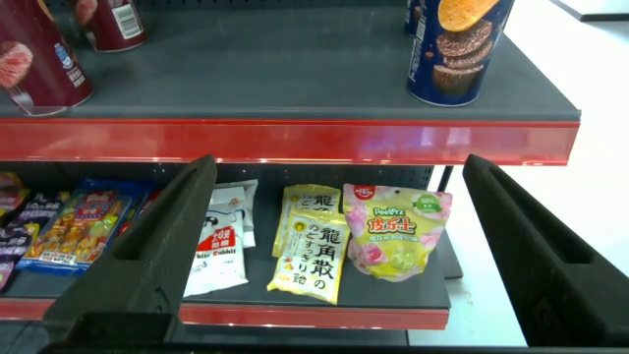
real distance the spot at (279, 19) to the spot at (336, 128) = 26.7 centimeters
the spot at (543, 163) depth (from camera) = 29.6 centimeters
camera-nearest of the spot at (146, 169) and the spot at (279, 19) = The spot at (279, 19)
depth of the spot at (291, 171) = 77.6 centimeters
